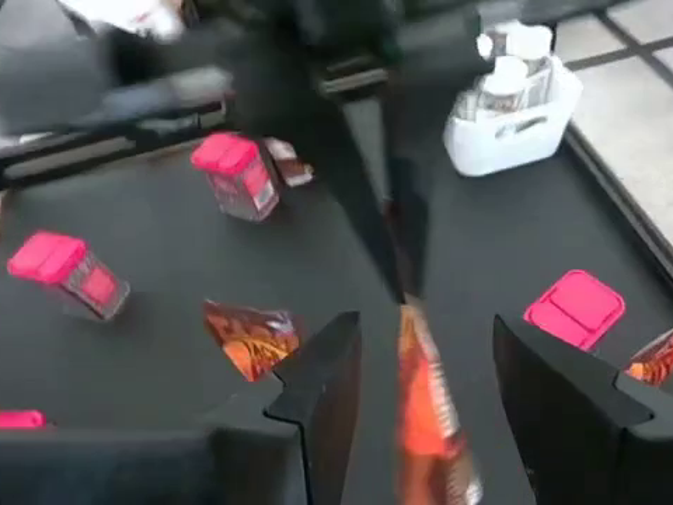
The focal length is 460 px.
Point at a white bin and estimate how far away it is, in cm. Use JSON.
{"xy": [487, 149], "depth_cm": 49.0}
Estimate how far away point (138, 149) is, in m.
0.624
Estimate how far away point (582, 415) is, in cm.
6.6
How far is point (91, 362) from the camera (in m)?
0.444
